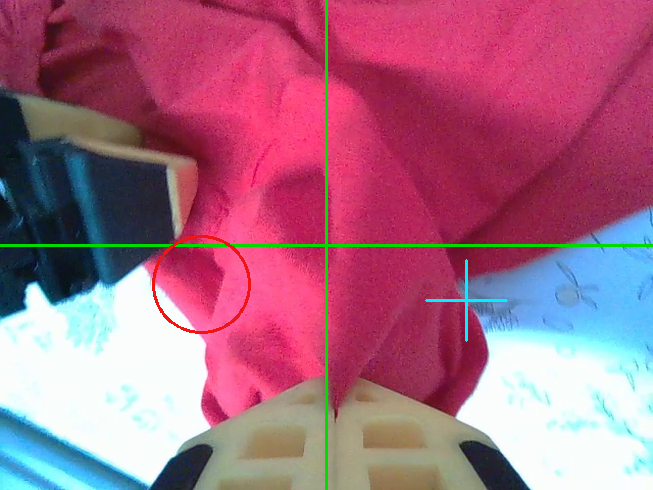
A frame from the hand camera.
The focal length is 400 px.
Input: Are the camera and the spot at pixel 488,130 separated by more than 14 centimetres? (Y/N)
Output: Y
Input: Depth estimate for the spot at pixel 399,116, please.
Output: It's 18.4 centimetres away.
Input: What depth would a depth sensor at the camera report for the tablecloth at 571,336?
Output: About 16.5 centimetres.
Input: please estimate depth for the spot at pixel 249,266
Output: Maybe 11.4 centimetres.
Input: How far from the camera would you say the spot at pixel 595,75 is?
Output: Maybe 15.7 centimetres.
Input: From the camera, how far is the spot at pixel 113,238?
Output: 16.0 centimetres or so.
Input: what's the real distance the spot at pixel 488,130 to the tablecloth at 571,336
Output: About 9.4 centimetres, straight-line.
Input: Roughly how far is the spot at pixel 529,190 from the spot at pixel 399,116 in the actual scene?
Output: My estimate is 6.6 centimetres.
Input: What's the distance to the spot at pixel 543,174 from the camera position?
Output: The depth is 16.6 centimetres.
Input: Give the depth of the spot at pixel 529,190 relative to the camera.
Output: The camera is 16.7 centimetres from the spot at pixel 529,190.
